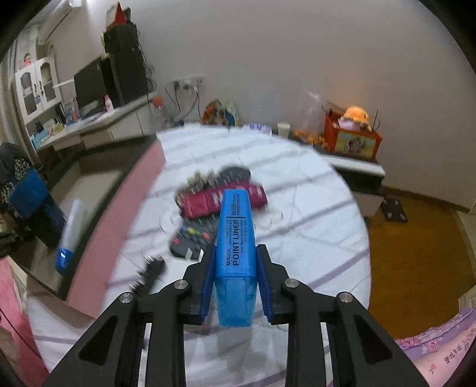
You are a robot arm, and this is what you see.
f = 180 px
* **the blue Point Liner highlighter seen at x=236, y=238 physical width (cm):** 2.4
* **the black remote seen at x=193, y=238 or the red box seen at x=352, y=135 in front:** black remote
